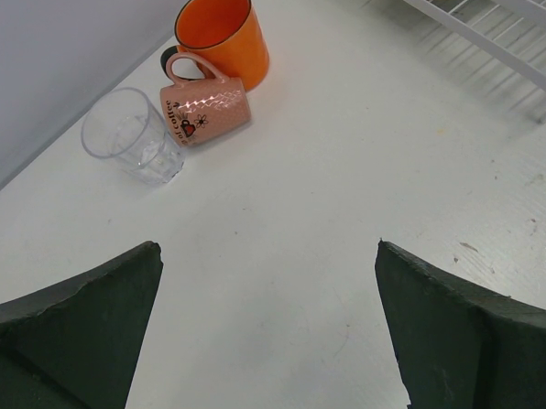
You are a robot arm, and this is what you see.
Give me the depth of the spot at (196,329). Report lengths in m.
About 0.357 metres.
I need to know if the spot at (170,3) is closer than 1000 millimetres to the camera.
yep
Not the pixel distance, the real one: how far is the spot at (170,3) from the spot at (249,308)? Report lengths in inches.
Roughly 17.3 inches.
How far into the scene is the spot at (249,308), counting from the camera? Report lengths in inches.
Roughly 13.8 inches.
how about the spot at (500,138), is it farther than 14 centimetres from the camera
yep
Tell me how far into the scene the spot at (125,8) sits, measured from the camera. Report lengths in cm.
47.4 centimetres or so.
